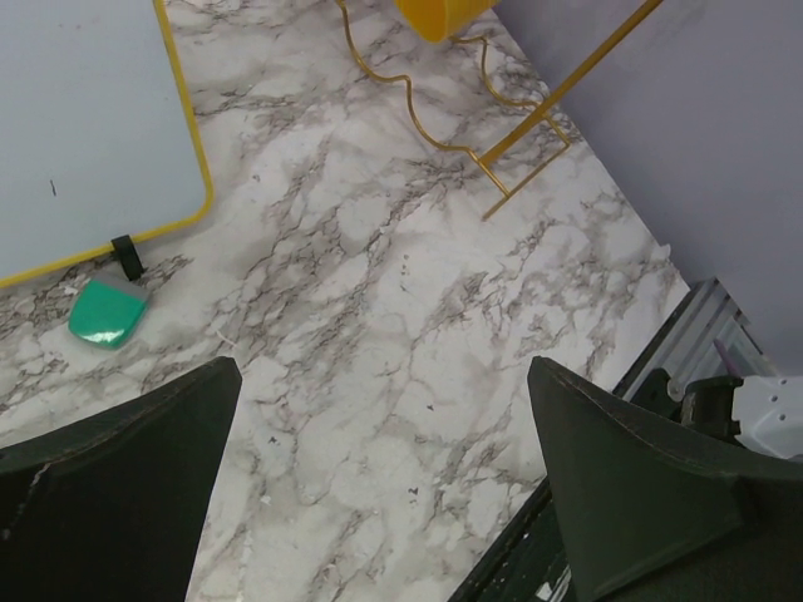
Determine whether the yellow-framed whiteboard at [104, 162] is down or up from the teal eraser at [109, 306] in the image. -> up
State whether the yellow-framed whiteboard at [104, 162] appears to the left or right of the gripper in the photo. -> left
How should the gripper move laterally to back off from the teal eraser at [109, 306]: to the right or to the left? -> right
